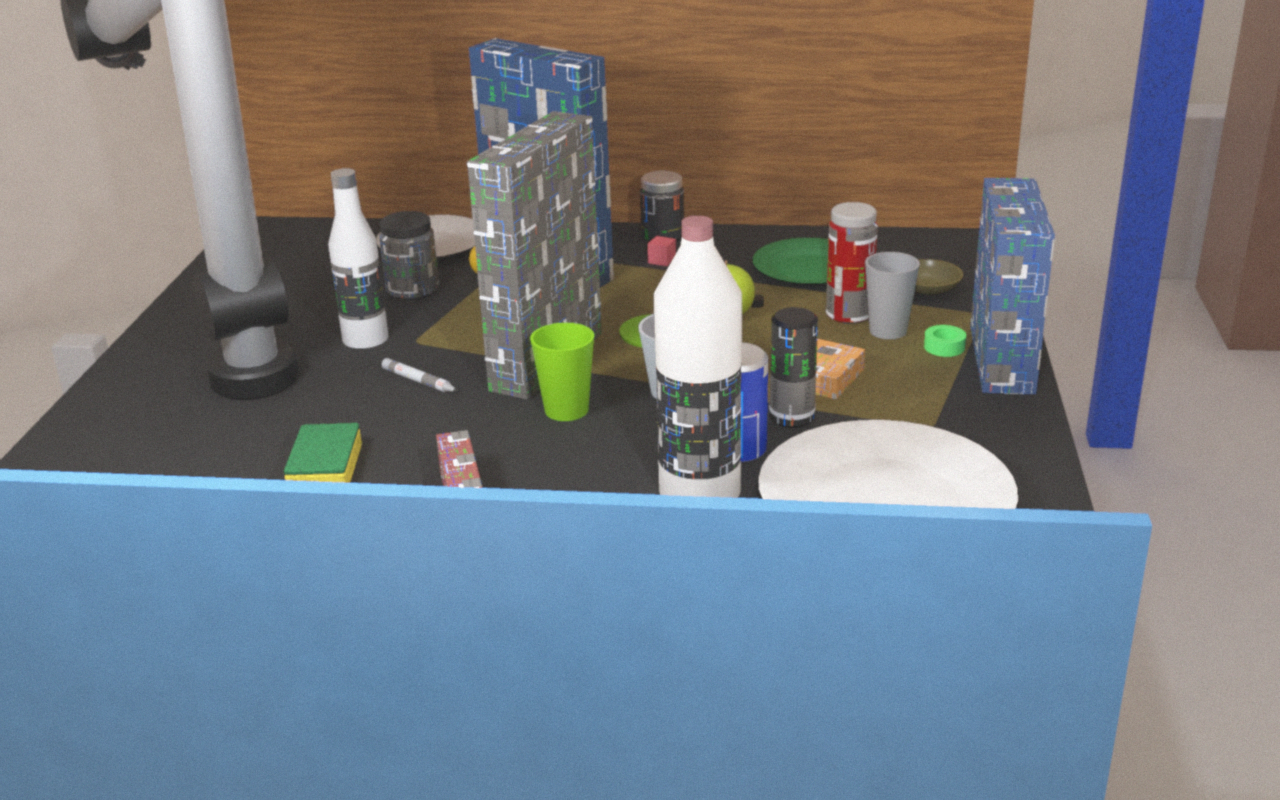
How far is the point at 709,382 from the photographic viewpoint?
143.6 centimetres

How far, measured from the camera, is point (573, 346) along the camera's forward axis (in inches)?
66.95

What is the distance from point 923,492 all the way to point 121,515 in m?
0.824

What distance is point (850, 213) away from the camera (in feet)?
5.997

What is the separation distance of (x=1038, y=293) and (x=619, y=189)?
2.779 ft

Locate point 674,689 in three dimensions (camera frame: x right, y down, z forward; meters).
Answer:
(0.035, 0.293, 1.443)

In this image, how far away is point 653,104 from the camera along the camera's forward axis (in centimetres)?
222.5

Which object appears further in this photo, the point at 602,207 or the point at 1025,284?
the point at 602,207

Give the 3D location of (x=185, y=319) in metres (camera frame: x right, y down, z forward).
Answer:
(-0.625, -0.111, 1.964)

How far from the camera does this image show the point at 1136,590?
132.2 cm

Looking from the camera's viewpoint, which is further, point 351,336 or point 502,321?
point 351,336

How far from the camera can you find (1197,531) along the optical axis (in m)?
2.940

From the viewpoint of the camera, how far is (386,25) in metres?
2.213

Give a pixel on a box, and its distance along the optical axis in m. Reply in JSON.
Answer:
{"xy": [534, 242], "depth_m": 1.675}

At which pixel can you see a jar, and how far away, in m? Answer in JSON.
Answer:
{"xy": [850, 261], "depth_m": 1.841}

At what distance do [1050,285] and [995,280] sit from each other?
2.482 m

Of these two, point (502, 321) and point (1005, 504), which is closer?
point (1005, 504)

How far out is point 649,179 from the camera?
211.9 cm

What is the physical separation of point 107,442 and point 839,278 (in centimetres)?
92.7
